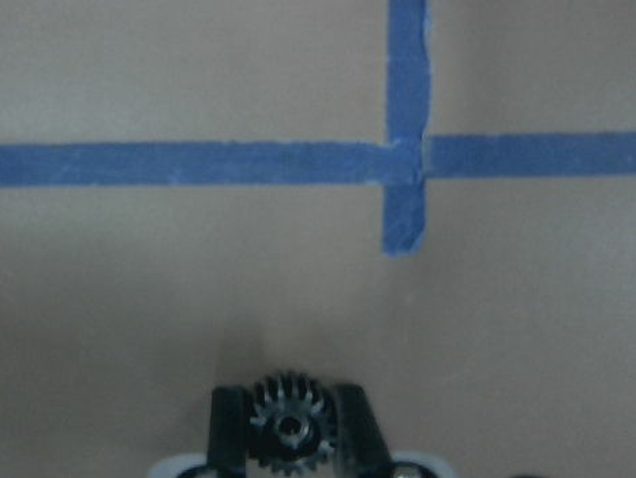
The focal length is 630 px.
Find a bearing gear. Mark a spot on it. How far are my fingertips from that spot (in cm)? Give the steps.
Where the fingertips would meet: pixel (287, 426), depth ~ 16.0 cm
Bearing gear: pixel (294, 415), depth ~ 14.3 cm
Ahead = object depth - fingertip depth = 14.3 - 16.0 = -1.7 cm
Right of the fingertips ~ 0.0 cm
Down from the fingertips ~ -0.8 cm
Straight-line distance = sqrt(ahead**2 + right**2 + down**2) = sqrt((-1.7)**2 + 0.0**2 + (-0.8)**2) = 1.9 cm
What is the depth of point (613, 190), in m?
0.145
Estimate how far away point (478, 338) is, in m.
0.151
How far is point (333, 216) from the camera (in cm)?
14.6
